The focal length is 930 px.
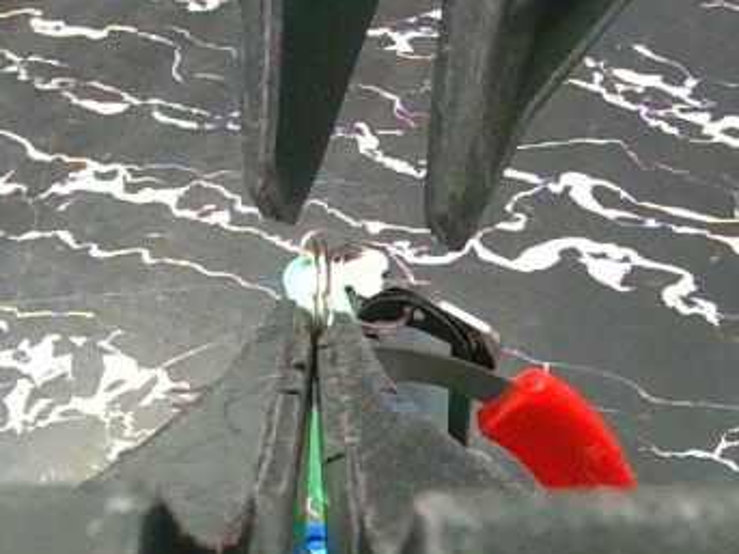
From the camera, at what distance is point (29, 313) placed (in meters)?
0.38

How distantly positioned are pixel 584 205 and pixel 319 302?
279 millimetres

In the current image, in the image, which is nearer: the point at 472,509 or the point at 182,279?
the point at 472,509

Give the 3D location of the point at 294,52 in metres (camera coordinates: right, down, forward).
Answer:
(-0.012, -0.037, 0.150)

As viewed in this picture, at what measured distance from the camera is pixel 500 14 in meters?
0.13

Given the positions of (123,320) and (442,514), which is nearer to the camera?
(442,514)

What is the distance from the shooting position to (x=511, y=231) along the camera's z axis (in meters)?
0.40

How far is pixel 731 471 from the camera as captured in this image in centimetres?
31.8

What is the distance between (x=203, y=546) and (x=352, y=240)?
356 mm

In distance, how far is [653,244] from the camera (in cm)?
38.7

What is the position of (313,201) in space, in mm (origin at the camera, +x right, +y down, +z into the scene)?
(-25, -34, 413)

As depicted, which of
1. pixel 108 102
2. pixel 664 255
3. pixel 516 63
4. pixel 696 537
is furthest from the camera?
pixel 108 102

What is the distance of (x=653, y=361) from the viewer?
349mm

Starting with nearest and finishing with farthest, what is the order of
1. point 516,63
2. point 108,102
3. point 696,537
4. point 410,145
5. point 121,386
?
1. point 696,537
2. point 516,63
3. point 121,386
4. point 410,145
5. point 108,102

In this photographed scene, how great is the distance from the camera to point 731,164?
418mm

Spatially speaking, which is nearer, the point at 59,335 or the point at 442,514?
the point at 442,514

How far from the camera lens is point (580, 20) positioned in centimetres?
16.2

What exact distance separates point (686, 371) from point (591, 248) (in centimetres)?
6.7

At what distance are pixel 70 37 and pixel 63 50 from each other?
0.51 inches

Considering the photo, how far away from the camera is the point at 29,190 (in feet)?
1.40

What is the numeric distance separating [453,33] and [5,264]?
0.31 meters

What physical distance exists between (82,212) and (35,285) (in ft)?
0.15

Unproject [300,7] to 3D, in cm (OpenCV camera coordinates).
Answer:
(-1.1, -4.4, 14.9)
